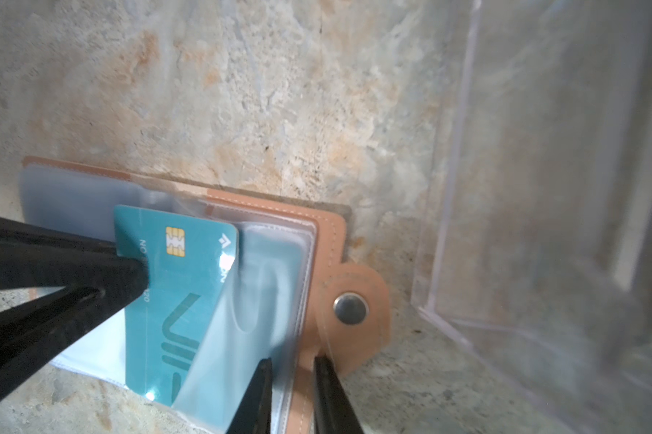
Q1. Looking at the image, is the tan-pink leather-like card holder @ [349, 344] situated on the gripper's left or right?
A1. right

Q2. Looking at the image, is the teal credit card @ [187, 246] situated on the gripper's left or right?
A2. left

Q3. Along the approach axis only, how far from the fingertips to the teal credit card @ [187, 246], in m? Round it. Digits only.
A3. 0.03

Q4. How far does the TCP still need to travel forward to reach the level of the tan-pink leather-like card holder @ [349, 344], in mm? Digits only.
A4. 5

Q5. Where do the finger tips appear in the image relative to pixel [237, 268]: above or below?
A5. below

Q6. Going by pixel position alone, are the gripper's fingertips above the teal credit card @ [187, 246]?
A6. no

